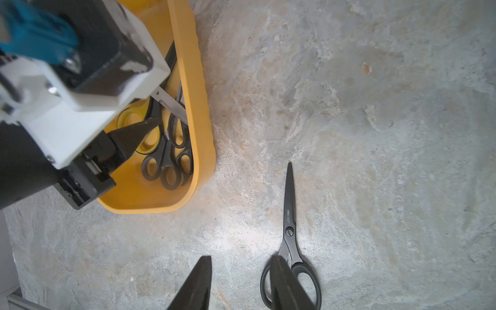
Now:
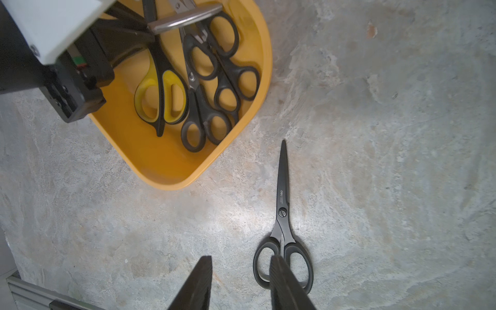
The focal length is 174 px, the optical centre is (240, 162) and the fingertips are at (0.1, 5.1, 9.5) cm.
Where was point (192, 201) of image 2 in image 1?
[201, 219]
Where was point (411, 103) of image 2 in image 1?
[406, 131]
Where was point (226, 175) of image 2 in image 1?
[235, 194]
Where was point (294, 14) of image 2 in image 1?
[297, 53]
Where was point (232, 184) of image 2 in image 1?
[240, 203]
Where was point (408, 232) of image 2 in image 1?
[414, 253]
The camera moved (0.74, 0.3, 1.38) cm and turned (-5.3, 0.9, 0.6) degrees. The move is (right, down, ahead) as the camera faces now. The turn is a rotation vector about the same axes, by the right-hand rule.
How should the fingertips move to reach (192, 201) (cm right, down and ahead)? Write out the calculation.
Same point in image 1: (201, 219)
Lens distortion: small
Corrected for the turn = (201, 219) rotated by (5.3, -0.9, -0.6) degrees = (200, 202)
Parallax in x = 200 − 192 = 8 px, too small to triangulate
Depth by eye ≈ 24.4 cm
Right of the camera ≈ -6.7 cm
Down from the camera ≈ 5.0 cm
From the fingertips = (right, down, depth) − fingertips = (-6.7, 5.0, 24.4) − (0.1, 5.1, 9.5) = (-6.8, -0.1, 14.9) cm
Between the fingers? no
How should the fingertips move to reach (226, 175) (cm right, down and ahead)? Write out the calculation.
Same point in image 1: (235, 194)
Lens distortion: small
Corrected for the turn = (235, 194) rotated by (5.3, -0.9, -0.6) degrees = (233, 178)
Parallax in x = 233 − 226 = 7 px, too small to triangulate
Depth by eye ≈ 21.9 cm
Right of the camera = (x − centre x) × depth / focal length = (226 − 240) × 21.9 / 174 = -1.8 cm
Down from the camera = (y − centre y) × depth / focal length = (175 − 162) × 21.9 / 174 = 1.6 cm
From the fingertips = (right, down, depth) − fingertips = (-1.8, 1.6, 21.9) − (0.1, 5.1, 9.5) = (-1.9, -3.5, 12.4) cm
Between the fingers? no
